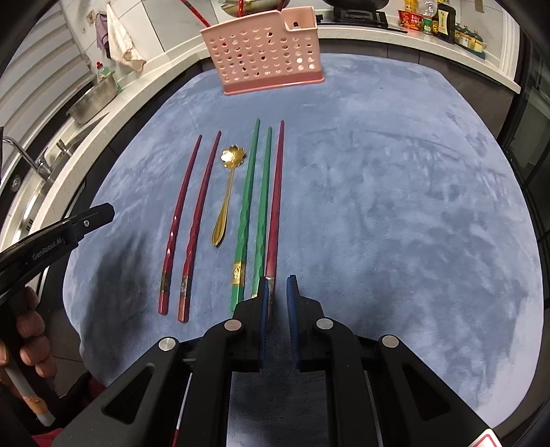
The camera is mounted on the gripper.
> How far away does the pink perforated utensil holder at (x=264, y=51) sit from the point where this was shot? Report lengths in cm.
24.9 cm
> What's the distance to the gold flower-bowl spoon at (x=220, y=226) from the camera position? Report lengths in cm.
19.1 cm
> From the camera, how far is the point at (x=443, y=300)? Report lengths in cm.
11.9 cm
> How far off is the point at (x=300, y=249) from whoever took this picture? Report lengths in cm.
16.6 cm
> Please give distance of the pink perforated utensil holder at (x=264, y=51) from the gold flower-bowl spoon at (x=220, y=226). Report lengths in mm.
289 mm
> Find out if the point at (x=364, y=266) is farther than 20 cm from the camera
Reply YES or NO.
NO
